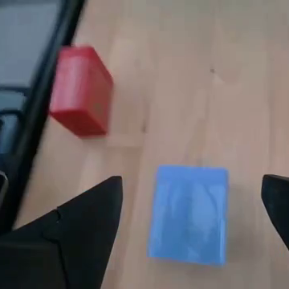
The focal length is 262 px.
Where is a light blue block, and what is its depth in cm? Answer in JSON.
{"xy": [188, 213], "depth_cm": 15.1}
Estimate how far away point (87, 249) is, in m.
0.073
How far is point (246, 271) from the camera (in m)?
0.158
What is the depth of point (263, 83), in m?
0.206
